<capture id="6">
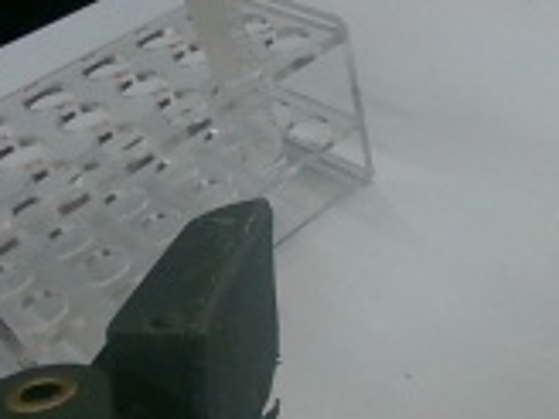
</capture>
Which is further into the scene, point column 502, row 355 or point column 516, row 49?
point column 516, row 49
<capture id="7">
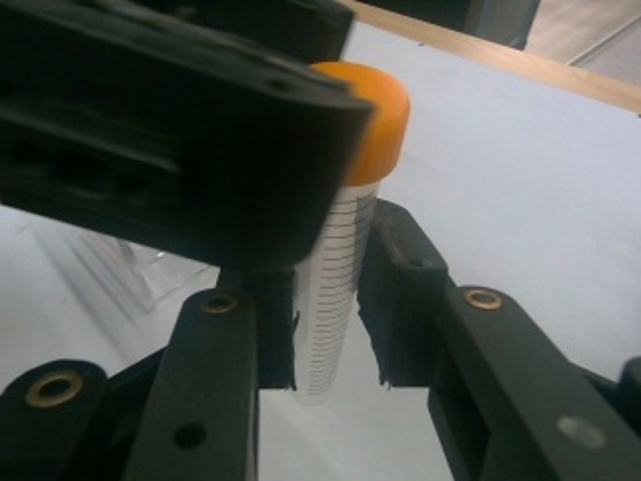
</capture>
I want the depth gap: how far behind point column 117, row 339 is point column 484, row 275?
3.2 centimeters
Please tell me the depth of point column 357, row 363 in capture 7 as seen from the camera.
19.6 centimeters
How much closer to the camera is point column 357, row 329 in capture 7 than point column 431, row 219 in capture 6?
8.1 centimeters
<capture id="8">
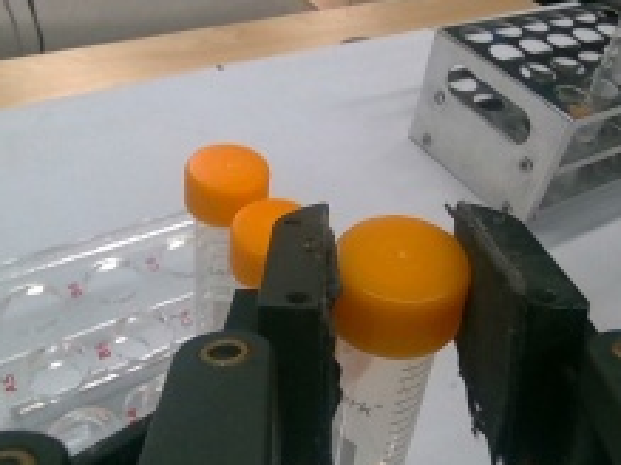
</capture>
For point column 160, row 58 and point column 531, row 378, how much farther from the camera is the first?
40.6 centimeters
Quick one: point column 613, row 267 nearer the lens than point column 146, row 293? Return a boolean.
false
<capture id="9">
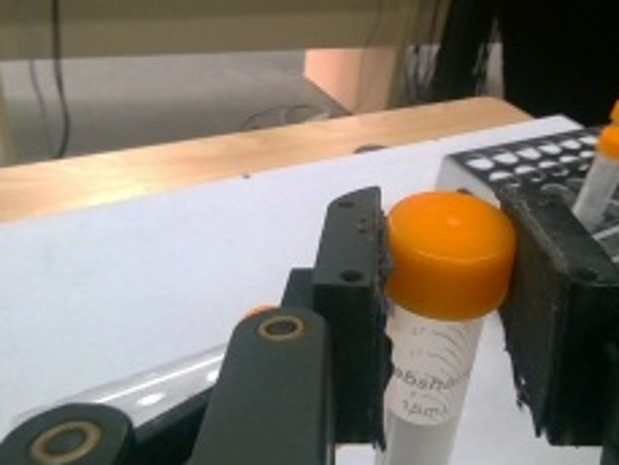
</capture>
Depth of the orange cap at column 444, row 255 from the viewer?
9.3 centimeters
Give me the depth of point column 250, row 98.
223.1 centimeters
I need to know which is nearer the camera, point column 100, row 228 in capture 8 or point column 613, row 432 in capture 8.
point column 613, row 432 in capture 8
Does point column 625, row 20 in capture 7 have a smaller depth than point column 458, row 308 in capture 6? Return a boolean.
false
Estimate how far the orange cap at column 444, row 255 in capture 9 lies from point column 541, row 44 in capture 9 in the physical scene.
147.8 centimeters
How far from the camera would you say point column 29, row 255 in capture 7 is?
23.5 centimeters
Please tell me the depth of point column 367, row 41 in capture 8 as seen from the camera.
49.5 centimeters
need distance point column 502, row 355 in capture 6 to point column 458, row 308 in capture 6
2.6 centimeters
